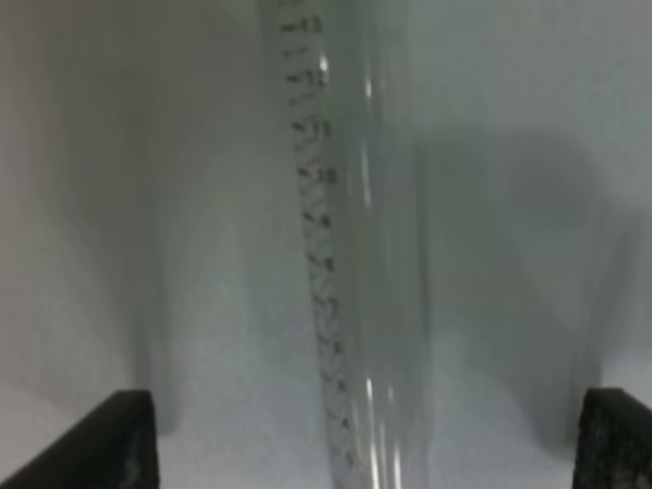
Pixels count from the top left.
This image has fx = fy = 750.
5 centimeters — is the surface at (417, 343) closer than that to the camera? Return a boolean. false
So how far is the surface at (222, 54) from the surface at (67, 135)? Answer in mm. 26 millimeters
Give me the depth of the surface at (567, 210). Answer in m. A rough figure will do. 0.11 meters
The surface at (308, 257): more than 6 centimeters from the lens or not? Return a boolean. true
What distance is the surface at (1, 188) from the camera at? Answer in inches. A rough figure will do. 5 inches
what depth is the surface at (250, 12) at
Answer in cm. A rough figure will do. 11 centimeters
